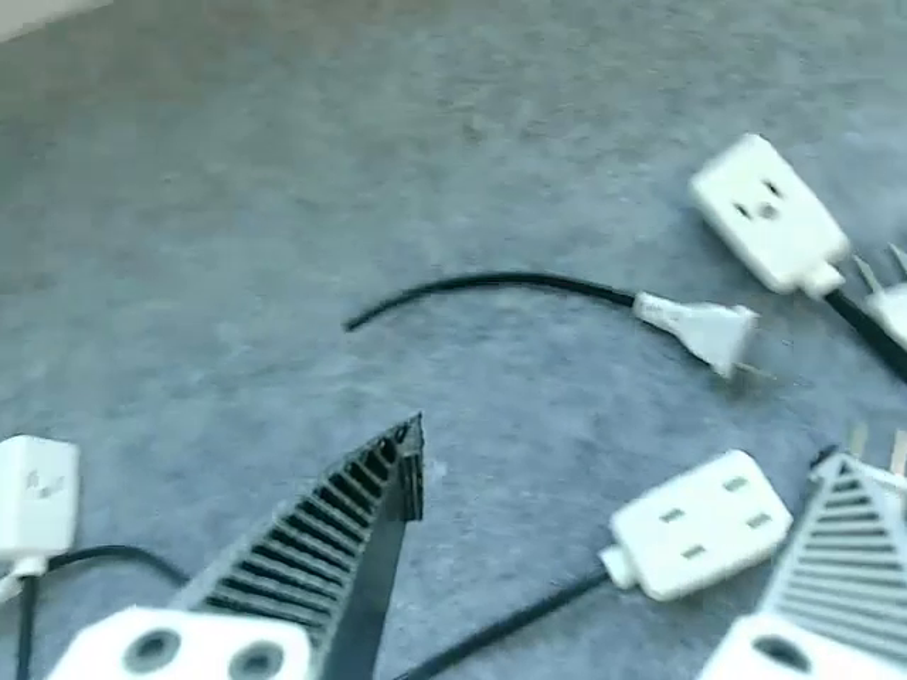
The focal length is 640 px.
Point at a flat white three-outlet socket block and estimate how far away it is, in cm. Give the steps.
Location: (702, 523)
Opposite edges: (609, 573), (774, 490)
Span in pixels = √((774 - 609)² + (573 - 490)²) = 185 px
Physical span ≈ 5.6 cm
Depth = focal length · physical span / span in pixels = 640 · 5.6 / 185 = 19.4 cm
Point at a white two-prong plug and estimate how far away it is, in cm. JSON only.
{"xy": [702, 327], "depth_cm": 23.0}
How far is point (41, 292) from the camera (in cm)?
33.9
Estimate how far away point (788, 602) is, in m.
0.08
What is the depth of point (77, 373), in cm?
31.2
